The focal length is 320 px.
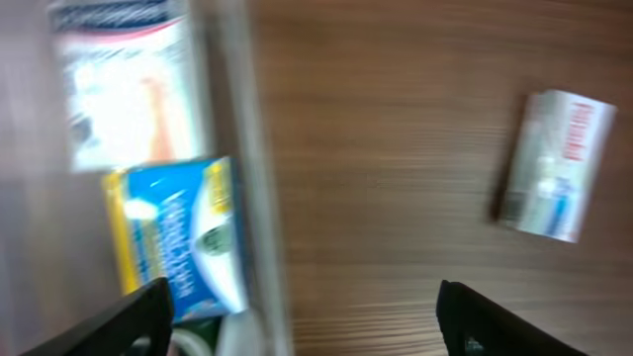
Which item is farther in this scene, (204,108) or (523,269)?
(523,269)

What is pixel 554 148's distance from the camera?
0.261 meters

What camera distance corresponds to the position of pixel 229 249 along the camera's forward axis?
8.95 inches

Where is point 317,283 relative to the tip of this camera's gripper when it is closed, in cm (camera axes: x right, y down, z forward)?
(0.4, 5.4, 17.3)

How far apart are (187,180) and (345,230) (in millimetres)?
131

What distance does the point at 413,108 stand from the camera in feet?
0.891

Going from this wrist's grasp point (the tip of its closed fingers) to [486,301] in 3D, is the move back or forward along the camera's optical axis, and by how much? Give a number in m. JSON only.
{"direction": "back", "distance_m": 0.019}

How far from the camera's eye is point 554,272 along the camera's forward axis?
0.981ft

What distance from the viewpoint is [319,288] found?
26.8cm

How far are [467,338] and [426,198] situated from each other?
20.6 cm

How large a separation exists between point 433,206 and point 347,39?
0.159m

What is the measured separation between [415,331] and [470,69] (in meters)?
0.235

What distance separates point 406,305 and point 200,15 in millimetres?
292

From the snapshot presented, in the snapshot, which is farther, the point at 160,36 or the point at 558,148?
the point at 558,148

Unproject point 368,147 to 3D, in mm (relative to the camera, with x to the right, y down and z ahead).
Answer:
(46, -24, 268)

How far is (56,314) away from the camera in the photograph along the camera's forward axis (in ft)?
0.795

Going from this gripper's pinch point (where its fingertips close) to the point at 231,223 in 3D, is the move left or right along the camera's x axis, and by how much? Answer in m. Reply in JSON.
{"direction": "left", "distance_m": 0.058}

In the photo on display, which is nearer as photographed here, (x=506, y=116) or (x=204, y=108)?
(x=204, y=108)

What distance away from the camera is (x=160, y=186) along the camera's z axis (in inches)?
8.42

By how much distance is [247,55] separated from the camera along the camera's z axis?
0.824 feet

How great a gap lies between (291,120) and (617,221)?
0.325 metres

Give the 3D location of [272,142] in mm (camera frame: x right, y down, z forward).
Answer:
(-33, -27, 257)

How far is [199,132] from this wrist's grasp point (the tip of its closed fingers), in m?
0.159

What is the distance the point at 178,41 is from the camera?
0.199m

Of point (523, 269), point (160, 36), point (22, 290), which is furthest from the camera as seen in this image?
point (523, 269)

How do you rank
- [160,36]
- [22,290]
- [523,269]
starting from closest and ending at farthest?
[160,36]
[22,290]
[523,269]

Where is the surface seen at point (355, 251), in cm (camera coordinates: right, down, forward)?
(3.5, 6.3, 27.1)
